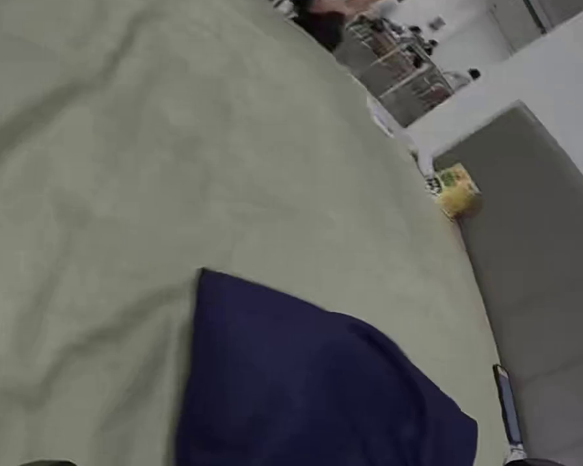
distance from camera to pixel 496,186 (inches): 37
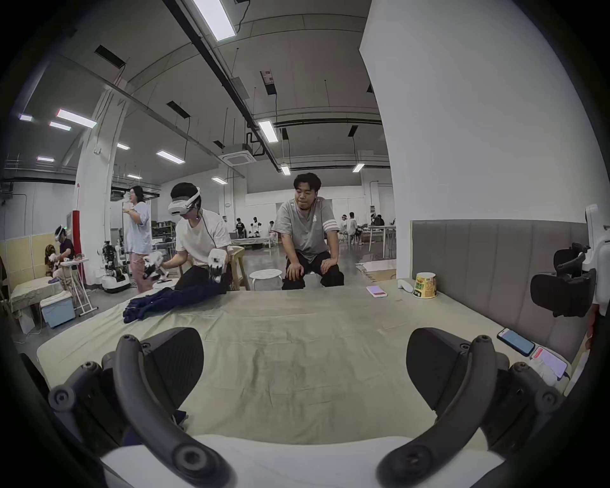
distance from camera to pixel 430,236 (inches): 33
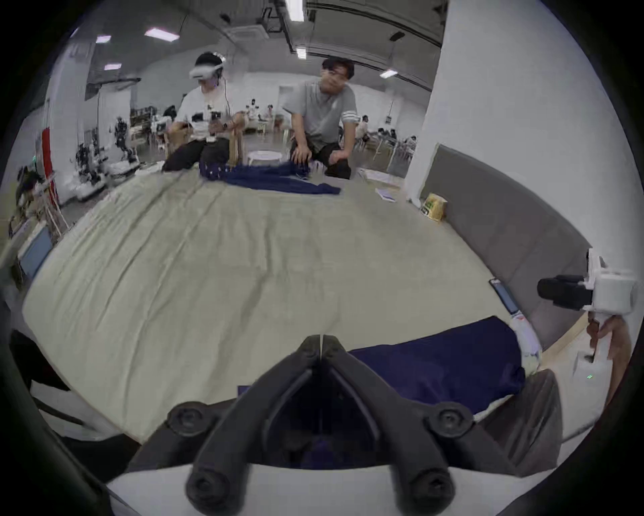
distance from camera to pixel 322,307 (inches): 14
